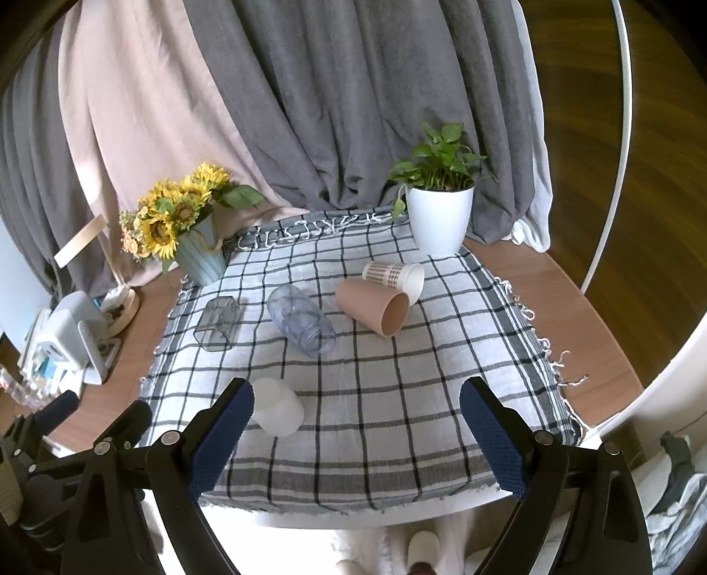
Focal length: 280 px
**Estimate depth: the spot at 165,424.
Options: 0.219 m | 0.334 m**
0.334 m

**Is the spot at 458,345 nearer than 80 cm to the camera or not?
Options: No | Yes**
Yes

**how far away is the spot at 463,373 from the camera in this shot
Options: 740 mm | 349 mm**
349 mm

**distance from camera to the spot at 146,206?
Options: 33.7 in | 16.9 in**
16.9 in

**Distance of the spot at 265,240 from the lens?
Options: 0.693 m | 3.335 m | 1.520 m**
0.693 m

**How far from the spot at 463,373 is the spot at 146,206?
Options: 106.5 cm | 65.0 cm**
65.0 cm

